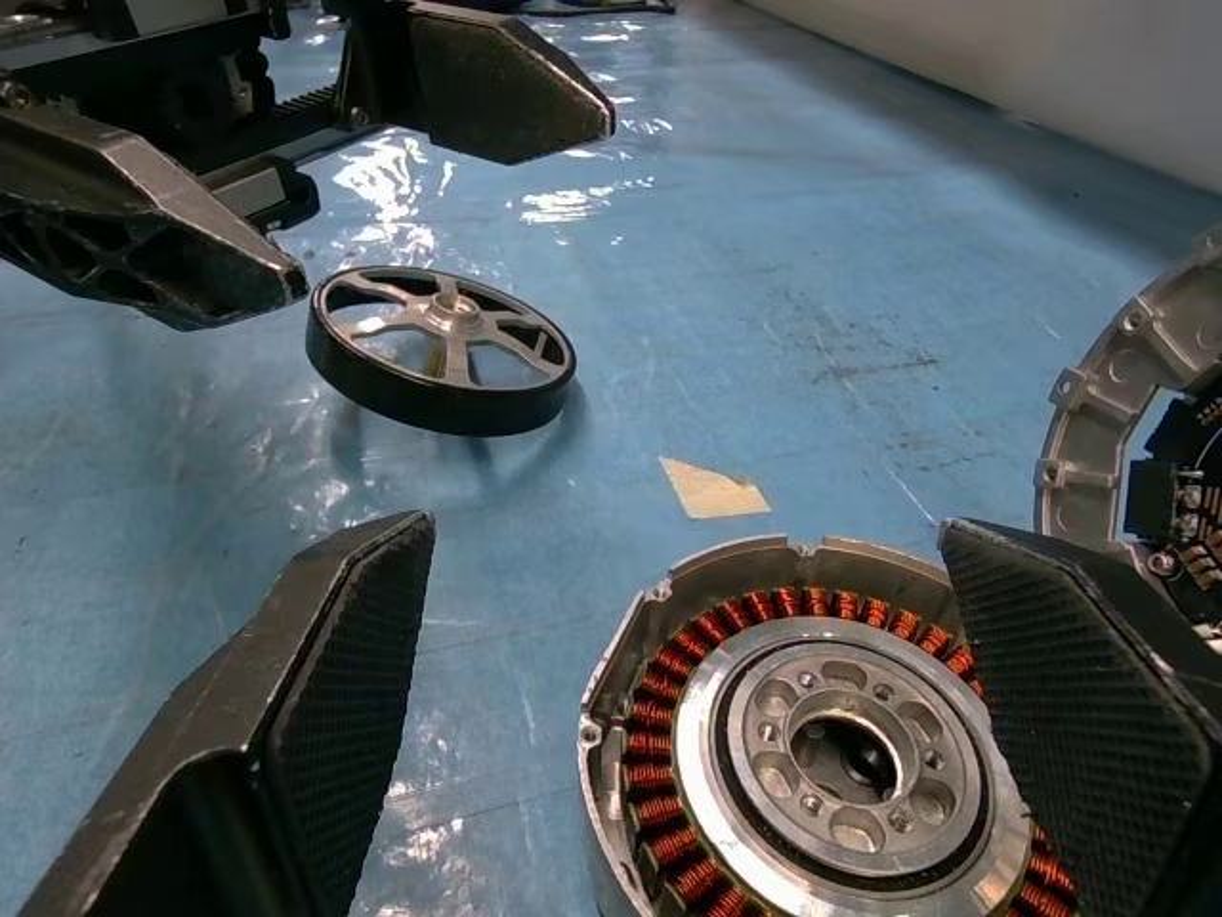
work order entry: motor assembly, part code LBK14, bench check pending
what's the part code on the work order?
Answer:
LBK14
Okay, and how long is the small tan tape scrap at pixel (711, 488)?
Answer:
2.9 cm.
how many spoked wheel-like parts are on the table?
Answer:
just one
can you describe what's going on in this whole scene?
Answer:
a dark gripper is open over a blue work surface, with a round metal part full of copper coils between its jaws. another gripper is at the upper left near a black-rimmed metal part, and a metal ring with electronics is partly in view on the right. there's also a small tan scrap stuck on the surface.
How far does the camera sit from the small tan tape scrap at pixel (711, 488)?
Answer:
22.6 cm.
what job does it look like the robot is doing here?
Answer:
it looks like it's putting together or taking apart an electric motor.
